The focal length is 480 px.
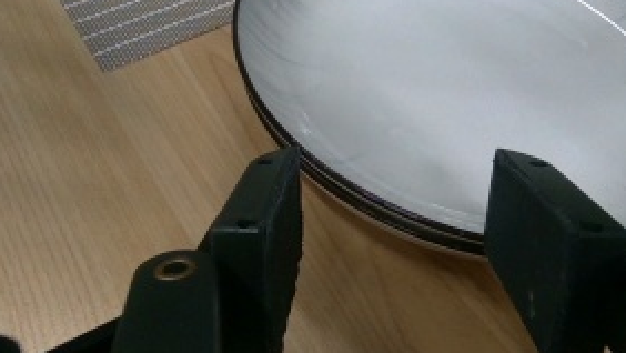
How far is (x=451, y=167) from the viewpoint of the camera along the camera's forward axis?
0.163m

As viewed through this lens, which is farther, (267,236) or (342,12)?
(342,12)

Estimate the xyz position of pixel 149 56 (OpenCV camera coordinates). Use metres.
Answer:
(-0.069, -0.051, 0.209)

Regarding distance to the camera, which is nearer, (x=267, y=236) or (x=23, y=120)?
(x=267, y=236)

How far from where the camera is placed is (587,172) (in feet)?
0.522

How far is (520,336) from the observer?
13.9 centimetres

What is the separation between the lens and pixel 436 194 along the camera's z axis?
0.156 m

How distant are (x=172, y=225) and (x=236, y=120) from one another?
48mm

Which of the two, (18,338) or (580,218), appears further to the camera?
(18,338)

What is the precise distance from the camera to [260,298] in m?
0.074

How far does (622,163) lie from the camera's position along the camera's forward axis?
15.8 cm

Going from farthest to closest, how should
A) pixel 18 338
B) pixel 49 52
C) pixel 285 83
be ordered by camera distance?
1. pixel 49 52
2. pixel 285 83
3. pixel 18 338

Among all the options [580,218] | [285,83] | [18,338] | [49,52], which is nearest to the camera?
[580,218]

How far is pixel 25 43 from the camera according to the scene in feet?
0.701

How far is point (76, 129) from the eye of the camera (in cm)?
18.6

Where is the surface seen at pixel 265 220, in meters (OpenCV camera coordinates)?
(-0.007, 0.007, 0.075)

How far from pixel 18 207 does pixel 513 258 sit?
156 millimetres

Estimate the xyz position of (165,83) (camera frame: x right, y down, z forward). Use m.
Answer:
(-0.059, -0.038, 0.199)

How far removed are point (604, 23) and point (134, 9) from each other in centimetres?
20.8

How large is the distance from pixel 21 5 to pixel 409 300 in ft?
0.710

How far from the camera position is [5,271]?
0.154 metres

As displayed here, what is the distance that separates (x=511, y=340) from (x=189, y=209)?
0.109 metres

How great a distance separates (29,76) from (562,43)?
221mm
